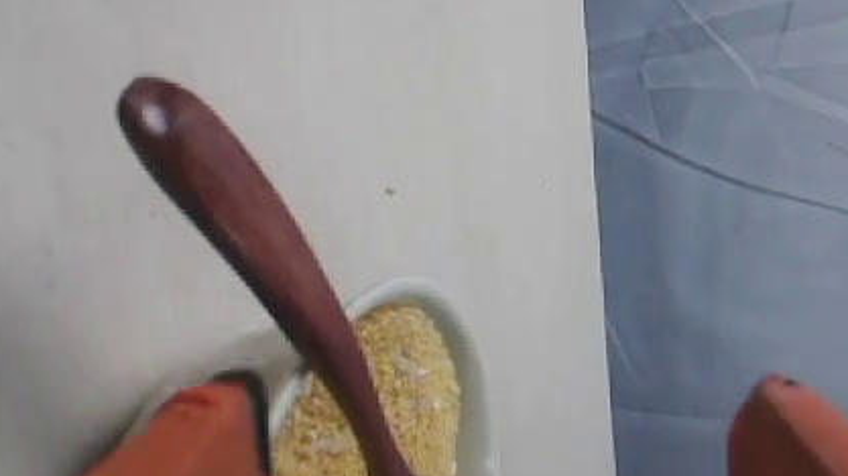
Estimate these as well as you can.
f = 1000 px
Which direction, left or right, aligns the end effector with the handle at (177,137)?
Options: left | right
left
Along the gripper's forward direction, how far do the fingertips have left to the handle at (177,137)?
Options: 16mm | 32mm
32mm
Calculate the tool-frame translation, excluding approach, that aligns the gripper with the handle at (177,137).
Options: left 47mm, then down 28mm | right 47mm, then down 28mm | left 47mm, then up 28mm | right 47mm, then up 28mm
left 47mm, then up 28mm
